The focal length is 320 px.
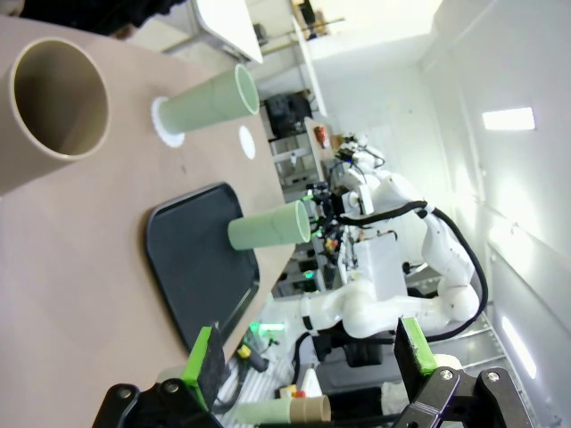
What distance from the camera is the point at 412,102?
450.2cm

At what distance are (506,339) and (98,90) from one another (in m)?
4.36

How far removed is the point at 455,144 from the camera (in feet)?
13.25

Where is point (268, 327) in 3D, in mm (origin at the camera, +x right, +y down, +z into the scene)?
(-51, 347, 1010)

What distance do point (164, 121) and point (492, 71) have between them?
10.516ft

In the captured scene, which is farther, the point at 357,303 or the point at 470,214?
the point at 470,214

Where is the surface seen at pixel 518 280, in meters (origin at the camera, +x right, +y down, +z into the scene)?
(2.530, 0.659, 2.856)

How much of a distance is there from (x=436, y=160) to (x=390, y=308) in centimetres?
432.7

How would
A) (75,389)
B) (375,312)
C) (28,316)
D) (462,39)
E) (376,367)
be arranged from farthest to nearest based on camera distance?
(376,367) → (462,39) → (375,312) → (75,389) → (28,316)

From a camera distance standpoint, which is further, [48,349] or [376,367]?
[376,367]

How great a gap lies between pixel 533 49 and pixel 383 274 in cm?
216.4

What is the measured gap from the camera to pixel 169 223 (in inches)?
19.53

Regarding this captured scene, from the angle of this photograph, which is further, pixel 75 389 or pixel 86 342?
pixel 86 342

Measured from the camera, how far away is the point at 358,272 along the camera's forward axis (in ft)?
8.19

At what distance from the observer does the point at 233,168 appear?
78.3 cm

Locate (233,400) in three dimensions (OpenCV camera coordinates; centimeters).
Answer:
(-14.0, 49.3, 78.8)

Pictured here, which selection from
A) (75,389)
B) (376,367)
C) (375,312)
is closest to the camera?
(75,389)

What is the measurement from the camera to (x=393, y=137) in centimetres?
470.1

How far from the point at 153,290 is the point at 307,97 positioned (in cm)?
378.9

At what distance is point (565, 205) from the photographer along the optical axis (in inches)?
73.22

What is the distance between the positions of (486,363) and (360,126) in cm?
379.7

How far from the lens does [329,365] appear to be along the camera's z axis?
3516mm

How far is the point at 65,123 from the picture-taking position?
20.7 centimetres
